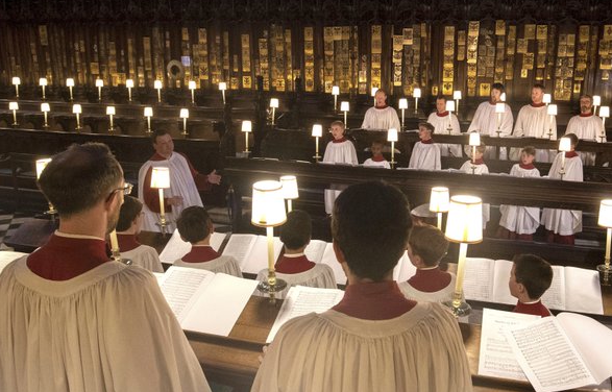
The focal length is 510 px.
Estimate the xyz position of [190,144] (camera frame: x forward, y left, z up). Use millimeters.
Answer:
(9674, 2090, 976)

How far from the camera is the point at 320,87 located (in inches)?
575

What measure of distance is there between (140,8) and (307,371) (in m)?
15.8

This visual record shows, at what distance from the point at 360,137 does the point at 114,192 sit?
26.5 ft

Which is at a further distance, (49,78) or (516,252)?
(49,78)

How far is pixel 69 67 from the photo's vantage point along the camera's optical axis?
690 inches

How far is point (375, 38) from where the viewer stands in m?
13.6

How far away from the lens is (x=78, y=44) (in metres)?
17.2

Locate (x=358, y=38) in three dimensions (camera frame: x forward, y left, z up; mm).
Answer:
(13782, -1457, 4419)

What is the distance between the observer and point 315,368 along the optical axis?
1874 mm

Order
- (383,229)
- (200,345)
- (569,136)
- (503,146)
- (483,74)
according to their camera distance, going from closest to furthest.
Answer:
1. (383,229)
2. (200,345)
3. (569,136)
4. (503,146)
5. (483,74)

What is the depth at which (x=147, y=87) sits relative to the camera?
16.6 metres

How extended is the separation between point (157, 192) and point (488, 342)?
5.58m

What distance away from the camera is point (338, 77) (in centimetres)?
1428

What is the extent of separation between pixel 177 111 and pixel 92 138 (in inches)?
142

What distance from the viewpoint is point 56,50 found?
17586 mm

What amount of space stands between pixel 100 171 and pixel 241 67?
45.1 ft

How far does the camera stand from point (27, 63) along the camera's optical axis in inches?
715

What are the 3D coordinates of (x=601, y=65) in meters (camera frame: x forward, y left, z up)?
(11.85, -7.53, 3.32)

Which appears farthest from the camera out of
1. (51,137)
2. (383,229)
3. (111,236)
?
(51,137)

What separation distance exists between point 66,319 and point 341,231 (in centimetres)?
125

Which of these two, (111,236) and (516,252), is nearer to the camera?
(111,236)

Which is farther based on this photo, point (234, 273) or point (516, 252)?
point (516, 252)
